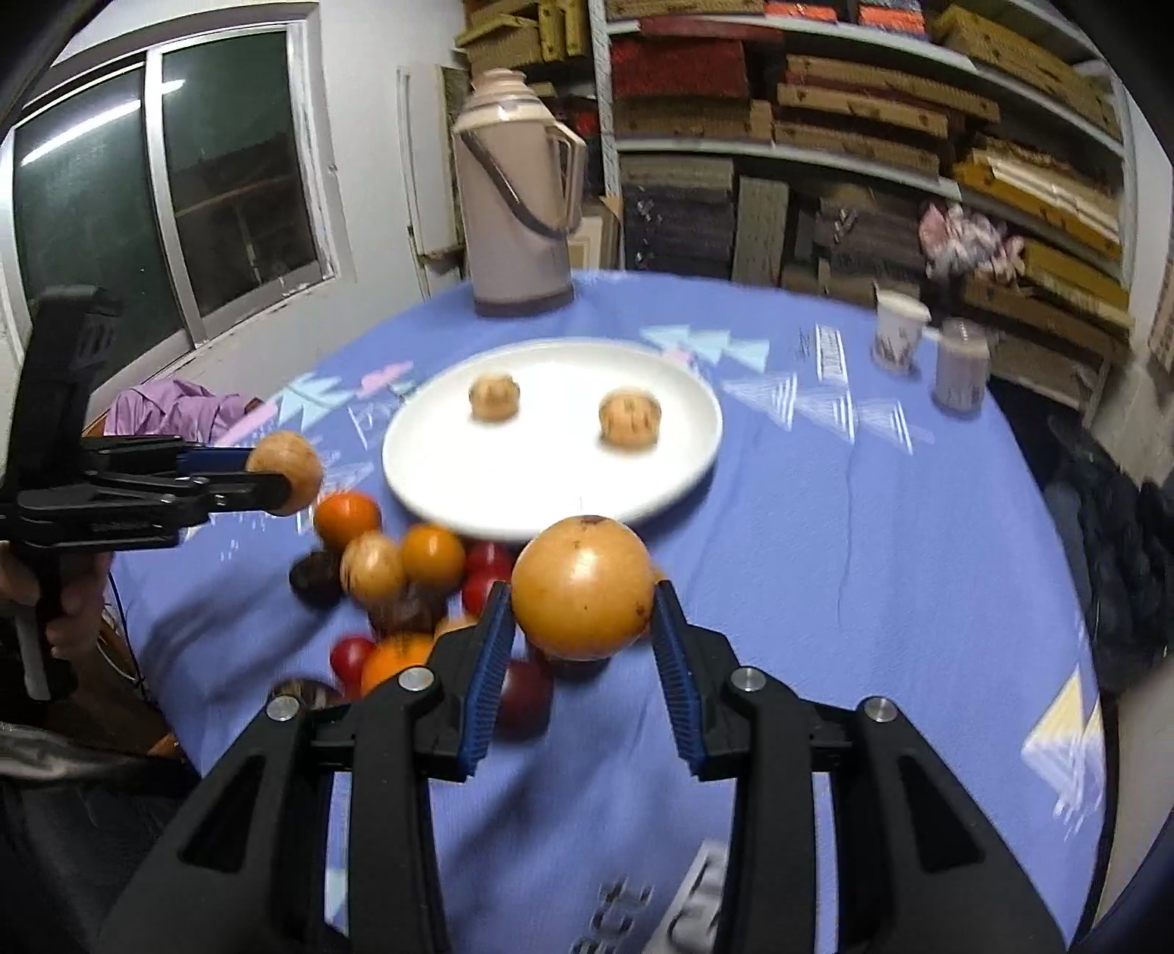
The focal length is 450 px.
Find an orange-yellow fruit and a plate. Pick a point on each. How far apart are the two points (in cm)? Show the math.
Orange-yellow fruit: pixel (584, 584), depth ≈ 10.6 cm
Plate: pixel (551, 485), depth ≈ 31.3 cm
Difference in the image plane ≈ 3.1 cm
Depth difference = 31.3 − 10.6 = 20.7 cm
Total distance = √(difference in the image plane² + depth difference²) = √(3.1² + 20.7²) = 20.9 cm
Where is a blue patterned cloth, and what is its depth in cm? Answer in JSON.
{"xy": [881, 551], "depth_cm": 24.7}
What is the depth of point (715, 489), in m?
0.31
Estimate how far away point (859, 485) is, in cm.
29.7
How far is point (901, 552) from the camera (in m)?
0.24
